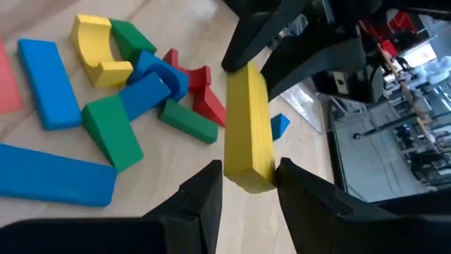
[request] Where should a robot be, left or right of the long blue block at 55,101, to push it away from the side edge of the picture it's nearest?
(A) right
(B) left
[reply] (B) left
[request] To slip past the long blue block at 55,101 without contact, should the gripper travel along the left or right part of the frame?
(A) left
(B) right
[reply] (B) right
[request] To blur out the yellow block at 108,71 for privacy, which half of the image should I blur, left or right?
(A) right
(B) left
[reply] (B) left
